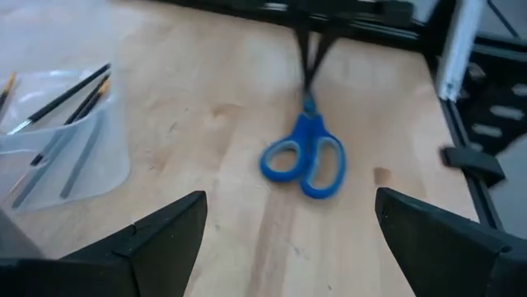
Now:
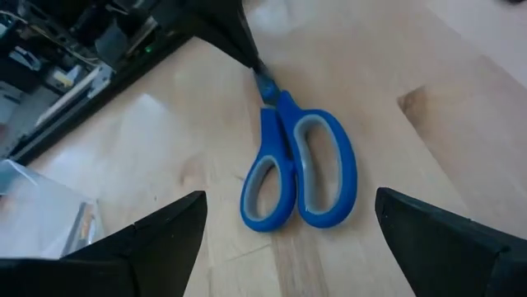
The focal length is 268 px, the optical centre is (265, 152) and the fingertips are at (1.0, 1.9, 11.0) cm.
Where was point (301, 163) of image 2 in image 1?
[315, 160]
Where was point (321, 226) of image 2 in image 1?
[310, 195]
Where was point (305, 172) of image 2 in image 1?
[315, 165]
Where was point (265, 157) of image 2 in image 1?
[291, 141]
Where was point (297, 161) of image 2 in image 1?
[313, 157]
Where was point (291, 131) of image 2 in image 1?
[316, 140]
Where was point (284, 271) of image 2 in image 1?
[269, 207]
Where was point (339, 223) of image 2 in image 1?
[322, 198]
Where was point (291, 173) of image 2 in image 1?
[306, 161]
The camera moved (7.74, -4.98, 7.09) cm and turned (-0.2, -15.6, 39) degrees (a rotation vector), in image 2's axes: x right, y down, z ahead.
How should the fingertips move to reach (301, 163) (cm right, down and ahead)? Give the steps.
In image 1: (315, 160)
Lens distortion: small
Corrected for the turn = (315, 160) rotated by (0.2, 15.6, -39) degrees = (383, 98)
Shift in x = 383 - 301 = 82 px
Pixels from centre = 383 - 265 = 118 px
Depth = (focal length × move right - pixels from centre × move ahead) / shift = (268 × 7.74 - 118 × 7.09) / 82 = (2074.32 - 836.62) / 82 = 1237.7 / 82 = 15.1 cm
Right of the camera = (x - centre x) × depth / focal length = (301 - 265) × 15.1 / 268 = 2.0 cm
Down from the camera = (y - centre y) × depth / focal length = (163 - 152) × 15.1 / 268 = 0.6 cm
Offset = (right, down, depth) - fingertips = (2.0, 0.6, 15.1) - (1.0, 1.9, 11.0) = (1.0, -1.3, 4.1) cm
Between the fingers? no
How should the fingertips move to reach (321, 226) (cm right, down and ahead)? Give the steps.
In image 1: (310, 195)
Lens distortion: small
Corrected for the turn = (310, 195) rotated by (0.2, 15.6, -39) degrees = (404, 131)
Shift in y = 131 - 226 = -95 px
Pixels from centre = 131 - 152 = -21 px
Depth = (focal length × move down - pixels from centre × move ahead) / shift = (268 × (-4.98) - (-21) × 7.09) / (-95) = (-1334.64 - (-148.89)) / (-95) = -1185.75 / (-95) = 12.5 cm
Right of the camera = (x - centre x) × depth / focal length = (321 - 265) × 12.5 / 268 = 2.6 cm
Down from the camera = (y - centre y) × depth / focal length = (226 - 152) × 12.5 / 268 = 3.5 cm
Offset = (right, down, depth) - fingertips = (2.6, 3.5, 12.5) - (1.0, 1.9, 11.0) = (1.6, 1.6, 1.5) cm
Between the fingers? no
